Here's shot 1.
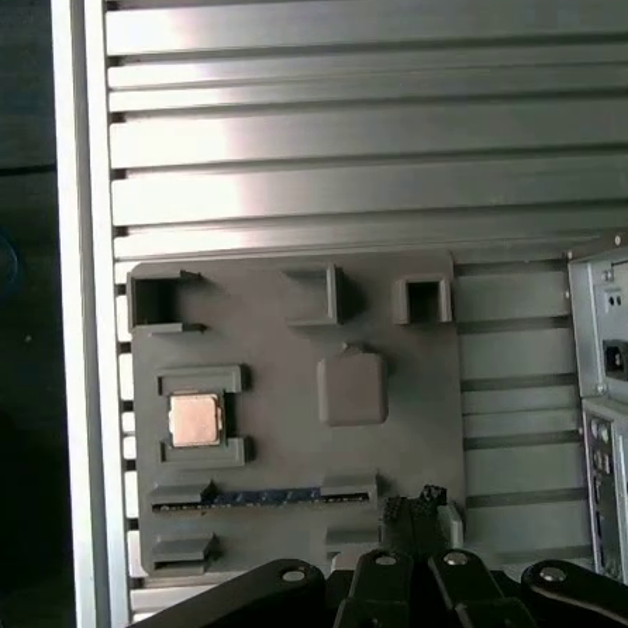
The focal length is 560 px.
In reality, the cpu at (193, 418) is 3.3 centimetres wide.
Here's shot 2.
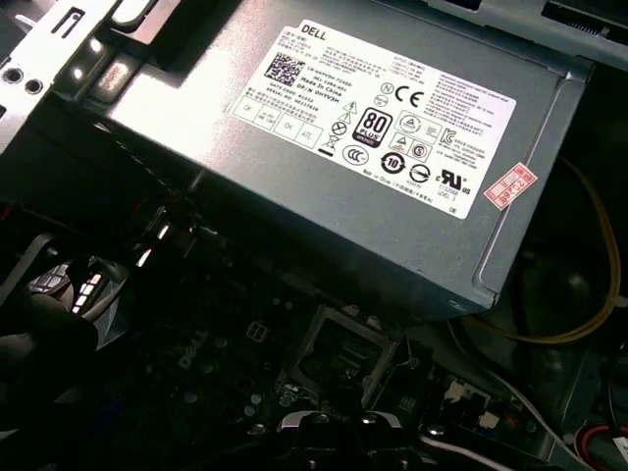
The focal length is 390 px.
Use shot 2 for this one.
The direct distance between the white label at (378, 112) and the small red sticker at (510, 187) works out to 4.4 centimetres.
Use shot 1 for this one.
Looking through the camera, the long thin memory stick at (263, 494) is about 36.7 centimetres away.
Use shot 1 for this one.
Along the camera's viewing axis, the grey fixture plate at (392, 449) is 37.5 centimetres out.
